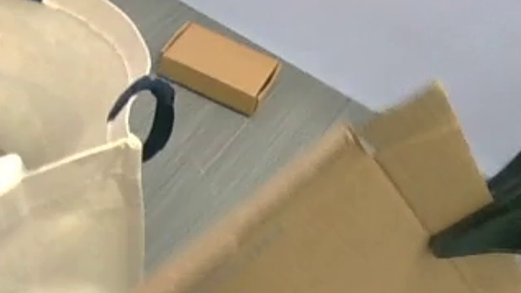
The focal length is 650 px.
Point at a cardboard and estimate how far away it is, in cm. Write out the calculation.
Pixel: (204, 61)
Edge pixels: (167, 44), (269, 90)
Apparent size = √((269 - 167)² + (90 - 44)²) = 112 px
Real size ≈ 13.6 cm
Depth = focal length × real size / apparent size = 650 × 13.6 / 112 = 78.9 cm
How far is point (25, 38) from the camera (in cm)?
51.7
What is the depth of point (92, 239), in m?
0.423
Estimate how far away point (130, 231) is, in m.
0.436
